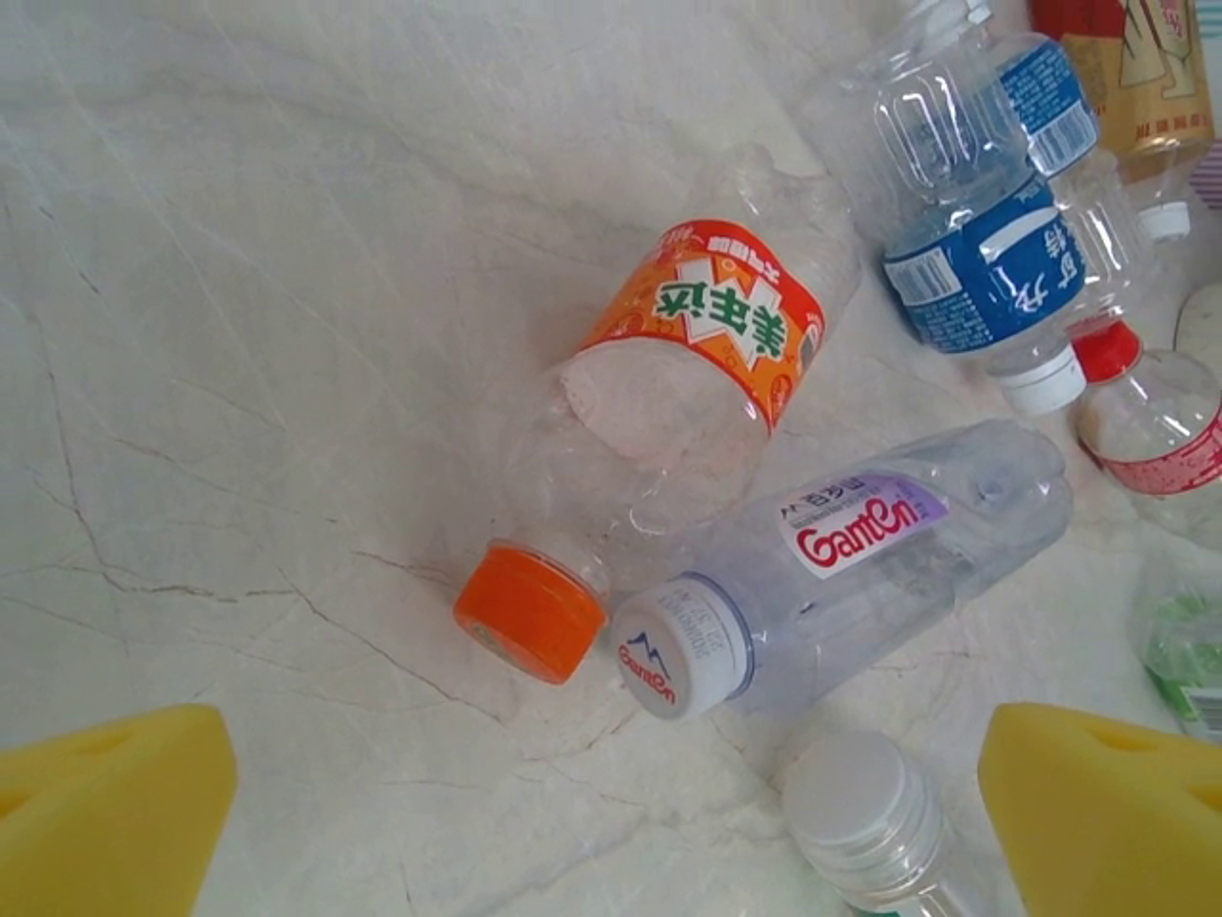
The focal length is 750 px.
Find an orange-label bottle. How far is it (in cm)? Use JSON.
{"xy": [697, 335], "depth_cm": 16.7}
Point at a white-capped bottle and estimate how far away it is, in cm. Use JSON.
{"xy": [860, 554], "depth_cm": 19.2}
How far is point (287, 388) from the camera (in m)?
0.17
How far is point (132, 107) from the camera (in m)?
0.16
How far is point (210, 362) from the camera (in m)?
0.16
